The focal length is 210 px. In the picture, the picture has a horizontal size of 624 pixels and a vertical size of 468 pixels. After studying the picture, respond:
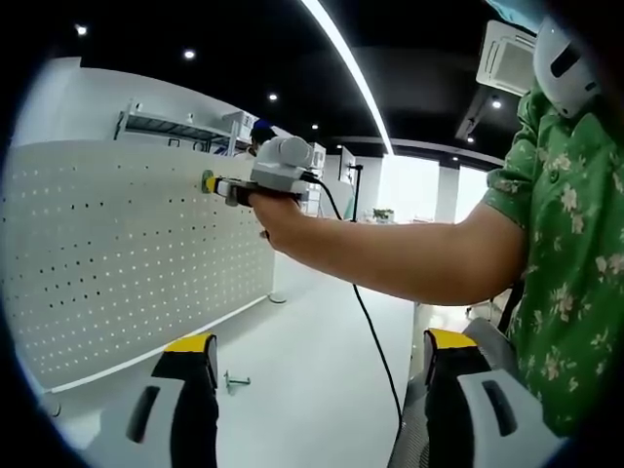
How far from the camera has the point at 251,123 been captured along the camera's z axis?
2664 millimetres

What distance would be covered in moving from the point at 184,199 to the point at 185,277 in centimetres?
14.6

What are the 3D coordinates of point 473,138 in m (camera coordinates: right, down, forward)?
(3.024, -1.933, 2.778)

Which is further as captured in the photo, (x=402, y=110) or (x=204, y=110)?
(x=402, y=110)

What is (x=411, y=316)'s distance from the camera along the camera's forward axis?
21.64 inches

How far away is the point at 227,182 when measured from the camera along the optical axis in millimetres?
272

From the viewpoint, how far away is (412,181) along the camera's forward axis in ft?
15.960

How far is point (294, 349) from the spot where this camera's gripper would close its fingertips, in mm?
317

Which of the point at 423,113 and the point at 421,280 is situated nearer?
the point at 421,280

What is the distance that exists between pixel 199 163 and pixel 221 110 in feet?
10.861

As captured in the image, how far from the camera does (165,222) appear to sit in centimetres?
27.5

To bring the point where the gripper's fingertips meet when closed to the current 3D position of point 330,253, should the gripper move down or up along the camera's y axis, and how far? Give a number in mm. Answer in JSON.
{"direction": "up", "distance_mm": 35}

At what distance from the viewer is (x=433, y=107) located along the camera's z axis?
8.547 ft

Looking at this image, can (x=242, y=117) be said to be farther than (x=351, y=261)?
Yes

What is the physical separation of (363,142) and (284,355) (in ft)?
19.087

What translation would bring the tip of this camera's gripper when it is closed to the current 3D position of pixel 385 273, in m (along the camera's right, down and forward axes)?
(0.073, -0.015, 0.078)

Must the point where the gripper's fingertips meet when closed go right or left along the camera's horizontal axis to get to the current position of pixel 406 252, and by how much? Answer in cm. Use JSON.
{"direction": "right", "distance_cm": 9.2}

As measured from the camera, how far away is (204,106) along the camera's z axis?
2304 mm

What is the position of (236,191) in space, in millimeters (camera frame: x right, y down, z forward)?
(-114, -67, 272)

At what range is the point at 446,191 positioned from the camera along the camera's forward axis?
15.323ft

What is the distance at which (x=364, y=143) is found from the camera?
5.209m

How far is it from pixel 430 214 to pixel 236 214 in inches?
211.23

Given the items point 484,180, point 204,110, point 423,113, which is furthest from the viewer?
point 484,180

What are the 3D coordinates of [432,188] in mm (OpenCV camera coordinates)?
(3031, -1319, 4707)

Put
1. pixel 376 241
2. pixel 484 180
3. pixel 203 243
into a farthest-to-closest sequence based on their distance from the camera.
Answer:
1. pixel 484 180
2. pixel 203 243
3. pixel 376 241

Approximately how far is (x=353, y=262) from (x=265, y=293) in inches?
17.27

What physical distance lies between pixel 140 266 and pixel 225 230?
201 mm
